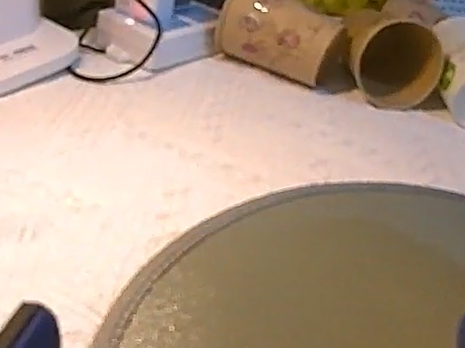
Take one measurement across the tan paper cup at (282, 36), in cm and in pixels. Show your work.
Physical size ≈ 5.8 cm
Endpoints: (266, 69), (301, 0)
Apparent size = √((301 − 266)² + (69 − 0)²) = 77 px
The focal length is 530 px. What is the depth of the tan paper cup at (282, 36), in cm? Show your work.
Distance = focal length × physical size ÷ apparent size = 530 × 5.8 ÷ 77 = 39.9 cm
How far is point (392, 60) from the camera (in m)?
0.413
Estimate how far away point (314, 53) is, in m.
0.368
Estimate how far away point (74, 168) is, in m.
0.263
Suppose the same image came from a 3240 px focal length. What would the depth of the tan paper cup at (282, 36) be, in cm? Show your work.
Distance = focal length × physical size ÷ apparent size = 3240 × 5.8 ÷ 77 = 244.1 cm
